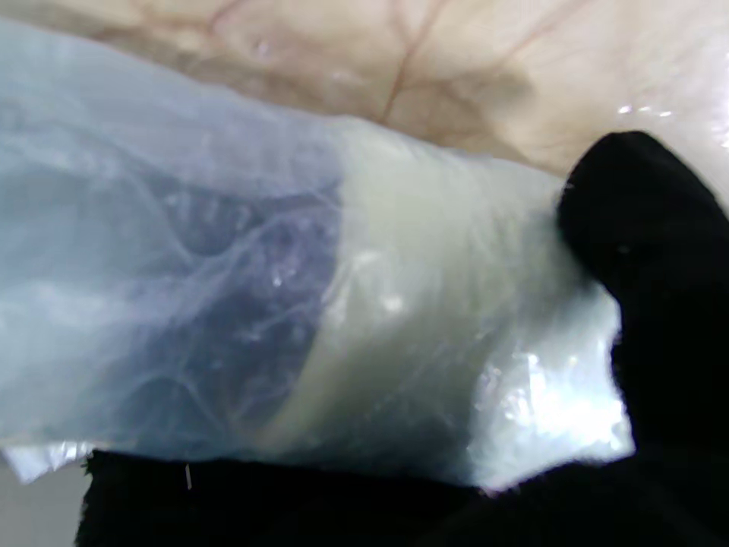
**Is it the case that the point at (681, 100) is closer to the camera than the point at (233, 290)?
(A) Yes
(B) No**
B

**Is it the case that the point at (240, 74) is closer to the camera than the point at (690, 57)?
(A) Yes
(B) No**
A

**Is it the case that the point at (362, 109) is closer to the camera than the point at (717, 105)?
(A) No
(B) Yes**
B

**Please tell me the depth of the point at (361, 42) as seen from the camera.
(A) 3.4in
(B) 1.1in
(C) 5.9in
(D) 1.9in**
A

